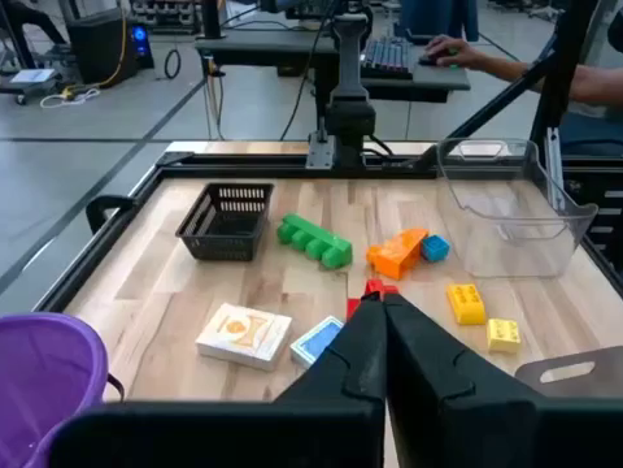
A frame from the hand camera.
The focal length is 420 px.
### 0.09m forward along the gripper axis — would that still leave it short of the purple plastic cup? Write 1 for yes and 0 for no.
1

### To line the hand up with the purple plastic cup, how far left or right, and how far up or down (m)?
0.288m to the left, then 0.169m down

